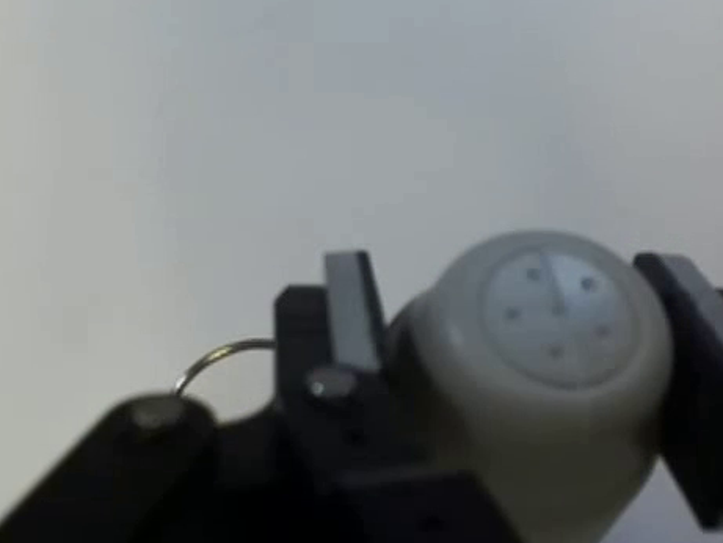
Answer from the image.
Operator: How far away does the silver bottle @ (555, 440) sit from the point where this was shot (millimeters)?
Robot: approximately 131 mm
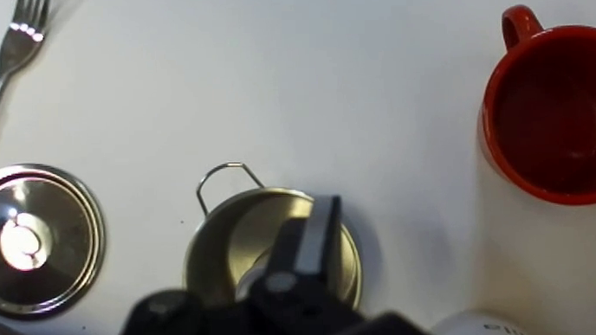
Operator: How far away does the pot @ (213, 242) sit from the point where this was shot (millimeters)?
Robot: approximately 385 mm
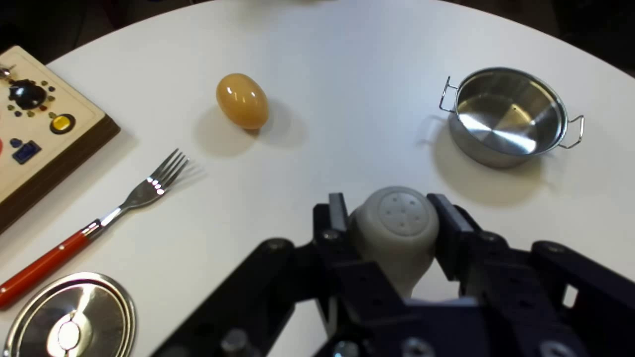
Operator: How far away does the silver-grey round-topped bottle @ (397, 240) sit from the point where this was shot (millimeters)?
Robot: approximately 127 mm
